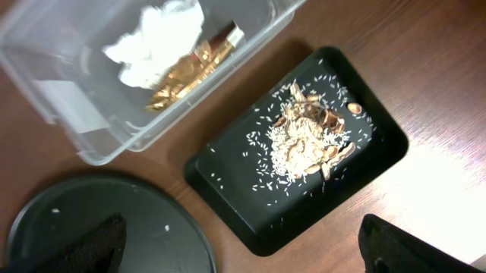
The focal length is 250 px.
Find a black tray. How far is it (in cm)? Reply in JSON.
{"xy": [227, 189], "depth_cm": 39.2}
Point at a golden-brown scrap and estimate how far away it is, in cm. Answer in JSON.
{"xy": [178, 80], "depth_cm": 33.8}
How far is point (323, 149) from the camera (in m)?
0.37
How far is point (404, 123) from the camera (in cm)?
36.2
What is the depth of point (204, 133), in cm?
38.2
